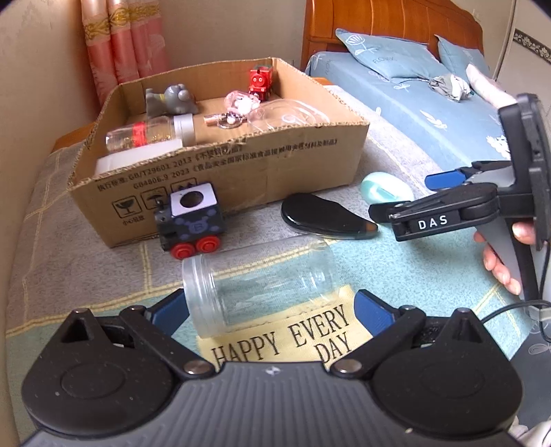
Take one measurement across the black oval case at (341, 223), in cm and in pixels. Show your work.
Actual size: about 9.2 cm
Edges: (281, 204), (376, 235)
Size in the image = sqrt((376 - 281)^2 + (235 - 204)^2) = 100 px
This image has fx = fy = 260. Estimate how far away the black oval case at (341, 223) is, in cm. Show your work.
Depth = focal length * actual size / size in the image = 260 * 9.2 / 100 = 23.9 cm
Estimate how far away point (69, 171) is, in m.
0.262
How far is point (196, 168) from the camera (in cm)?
17.6
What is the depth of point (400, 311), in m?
0.094
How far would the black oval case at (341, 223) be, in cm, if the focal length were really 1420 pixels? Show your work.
Depth = focal length * actual size / size in the image = 1420 * 9.2 / 100 = 130.6 cm
